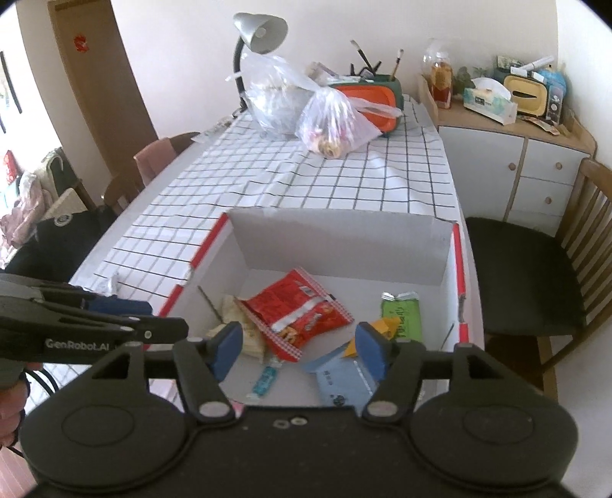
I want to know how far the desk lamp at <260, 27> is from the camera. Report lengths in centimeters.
58.6 cm
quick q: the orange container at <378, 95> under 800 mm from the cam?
yes
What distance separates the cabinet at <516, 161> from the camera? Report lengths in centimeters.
63.6 cm
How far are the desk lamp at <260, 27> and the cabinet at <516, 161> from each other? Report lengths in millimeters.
835 mm
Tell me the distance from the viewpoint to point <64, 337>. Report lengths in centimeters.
9.3 cm
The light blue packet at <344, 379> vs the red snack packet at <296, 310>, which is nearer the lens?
the light blue packet
